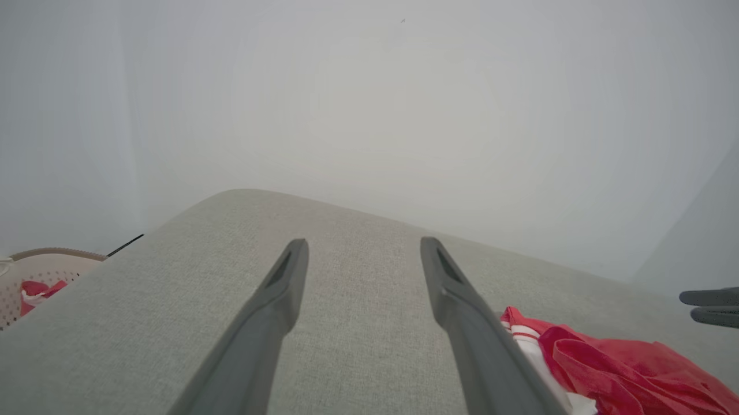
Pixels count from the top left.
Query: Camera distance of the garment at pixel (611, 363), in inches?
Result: Looks like 8.2 inches.
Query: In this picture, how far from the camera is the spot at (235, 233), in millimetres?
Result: Roughly 375 millimetres.
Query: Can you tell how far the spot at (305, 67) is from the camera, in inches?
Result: It's about 22.1 inches away.
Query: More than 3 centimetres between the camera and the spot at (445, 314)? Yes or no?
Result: yes
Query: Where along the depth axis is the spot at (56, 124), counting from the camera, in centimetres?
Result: Roughly 51.8 centimetres from the viewpoint.
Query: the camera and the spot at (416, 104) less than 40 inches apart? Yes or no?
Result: yes
